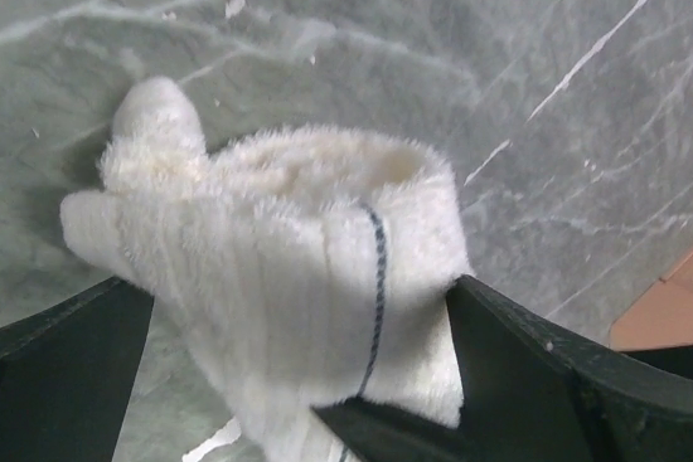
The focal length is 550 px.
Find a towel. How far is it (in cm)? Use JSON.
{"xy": [289, 239], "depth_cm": 12.8}
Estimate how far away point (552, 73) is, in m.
0.247
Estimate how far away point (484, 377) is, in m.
0.120
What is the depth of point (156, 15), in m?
0.142
